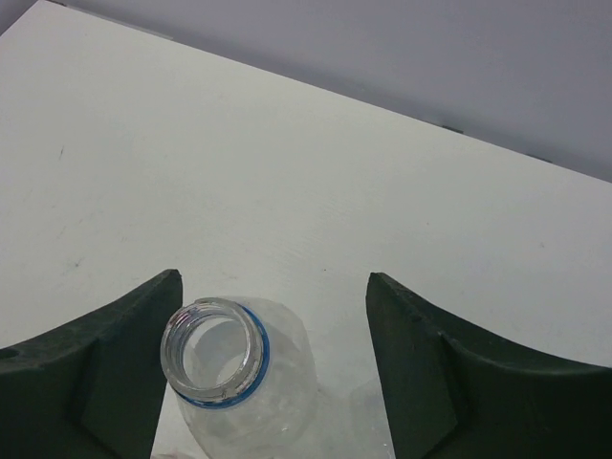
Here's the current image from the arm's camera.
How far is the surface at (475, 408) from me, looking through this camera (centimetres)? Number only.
7
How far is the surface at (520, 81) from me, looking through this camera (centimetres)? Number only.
36
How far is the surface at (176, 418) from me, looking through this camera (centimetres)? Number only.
31
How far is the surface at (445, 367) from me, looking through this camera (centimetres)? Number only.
8
